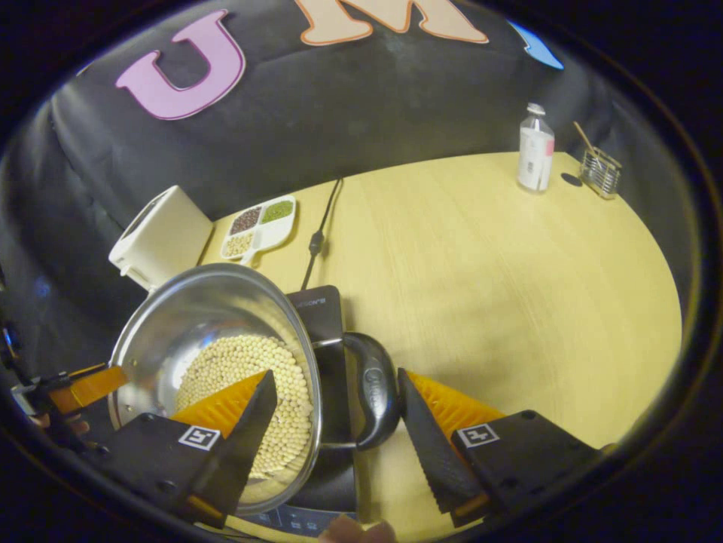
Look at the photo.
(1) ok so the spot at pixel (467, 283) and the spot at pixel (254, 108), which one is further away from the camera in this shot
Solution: the spot at pixel (254, 108)
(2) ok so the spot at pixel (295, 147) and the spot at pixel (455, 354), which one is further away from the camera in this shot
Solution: the spot at pixel (295, 147)
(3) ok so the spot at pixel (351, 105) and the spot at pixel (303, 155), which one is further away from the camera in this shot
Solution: the spot at pixel (303, 155)
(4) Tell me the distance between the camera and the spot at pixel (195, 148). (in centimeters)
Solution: 32.7 centimeters
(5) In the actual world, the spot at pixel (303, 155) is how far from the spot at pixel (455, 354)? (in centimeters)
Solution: 45.3 centimeters
